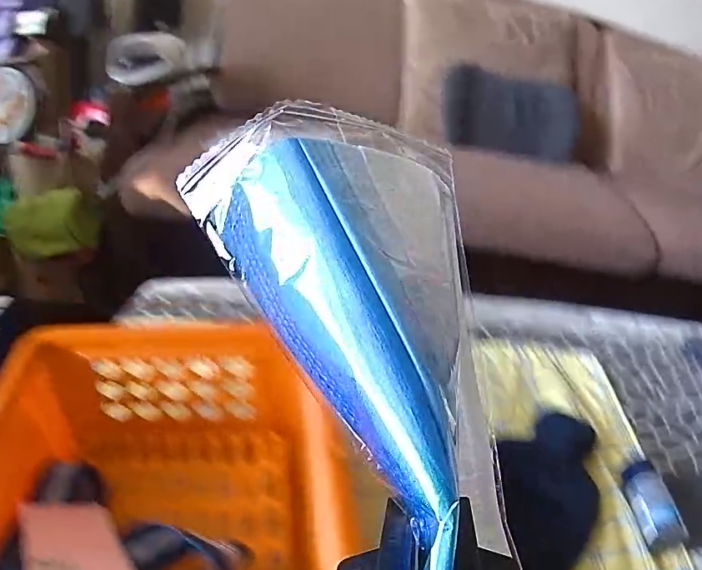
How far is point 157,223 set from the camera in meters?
1.124

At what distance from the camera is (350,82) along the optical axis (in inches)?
57.62

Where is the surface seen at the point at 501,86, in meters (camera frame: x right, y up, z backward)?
(0.391, 0.565, -1.314)

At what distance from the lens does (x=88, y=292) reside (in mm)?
1251

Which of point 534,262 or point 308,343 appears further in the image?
point 534,262

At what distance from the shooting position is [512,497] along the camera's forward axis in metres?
0.345

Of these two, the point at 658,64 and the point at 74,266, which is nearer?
the point at 74,266

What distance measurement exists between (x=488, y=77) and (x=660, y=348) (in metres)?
0.985

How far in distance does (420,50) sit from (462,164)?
0.450 metres

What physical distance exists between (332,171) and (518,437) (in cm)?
36.0

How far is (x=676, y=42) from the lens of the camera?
155.1cm

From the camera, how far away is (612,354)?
570 millimetres

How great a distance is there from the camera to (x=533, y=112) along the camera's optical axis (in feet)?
4.312

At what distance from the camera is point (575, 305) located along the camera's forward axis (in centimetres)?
113.4

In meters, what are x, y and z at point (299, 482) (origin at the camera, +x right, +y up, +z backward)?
(-0.039, -0.140, -0.350)

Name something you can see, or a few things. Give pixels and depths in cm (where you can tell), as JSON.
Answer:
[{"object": "clear plastic bag", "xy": [354, 311]}, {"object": "orange basket", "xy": [153, 446], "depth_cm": 36.6}]

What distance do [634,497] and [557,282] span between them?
2.685 feet

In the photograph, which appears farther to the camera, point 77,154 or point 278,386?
point 77,154
